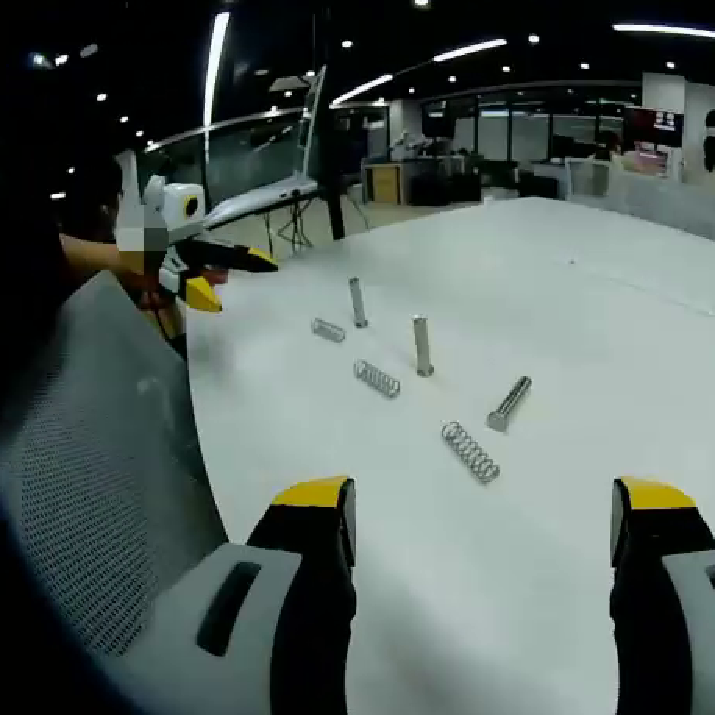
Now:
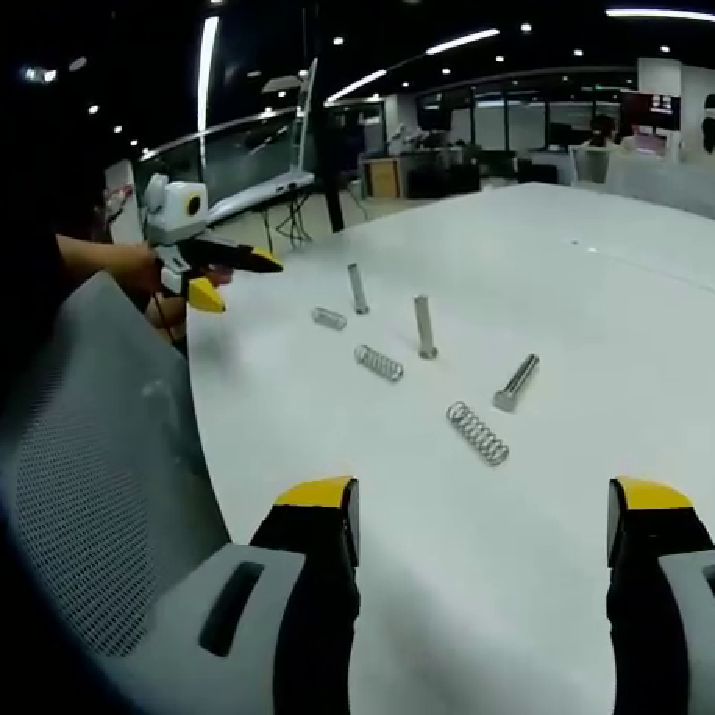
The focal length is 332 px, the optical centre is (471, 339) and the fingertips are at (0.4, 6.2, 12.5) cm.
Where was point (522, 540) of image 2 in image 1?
[511, 556]
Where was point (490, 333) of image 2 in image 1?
[487, 347]
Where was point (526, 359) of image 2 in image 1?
[519, 381]
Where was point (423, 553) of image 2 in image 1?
[418, 569]
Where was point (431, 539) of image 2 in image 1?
[426, 555]
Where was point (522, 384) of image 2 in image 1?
[515, 405]
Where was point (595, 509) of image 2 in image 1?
[591, 522]
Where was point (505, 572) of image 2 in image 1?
[495, 586]
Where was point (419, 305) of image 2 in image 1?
[417, 325]
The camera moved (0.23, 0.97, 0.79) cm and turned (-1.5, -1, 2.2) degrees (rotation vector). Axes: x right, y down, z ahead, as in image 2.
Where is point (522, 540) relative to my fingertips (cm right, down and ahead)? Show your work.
Same point in image 1: (511, 556)
Lens distortion: too large to triangulate
Estimated depth ≈ 15.3 cm
Right of the camera ≈ 2.7 cm
Down from the camera ≈ 10.8 cm
Offset = (right, down, depth) - fingertips = (2.7, 10.8, 15.3) - (0.4, 6.2, 12.5) = (2.3, 4.6, 2.8) cm
Would the fingertips close on that exact spot? no
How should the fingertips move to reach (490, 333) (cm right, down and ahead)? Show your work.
Same point in image 1: (487, 347)
Lens distortion: small
With the camera's turn undone = (487, 347) rotated by (1.5, 1, -2.2) degrees = (493, 338)
Parallax in y = 338 - 333 = 5 px, too small to triangulate
Estimated depth ≈ 32.4 cm
Right of the camera = (x - centre x) · depth / focal length = (490 - 471) · 32.4 / 332 = 1.9 cm
Down from the camera = (y - centre y) · depth / focal length = (333 - 339) · 32.4 / 332 = -0.6 cm
Offset = (right, down, depth) - fingertips = (1.9, -0.6, 32.4) - (0.4, 6.2, 12.5) = (1.5, -6.8, 19.9) cm
Would the fingertips close on that exact spot? no
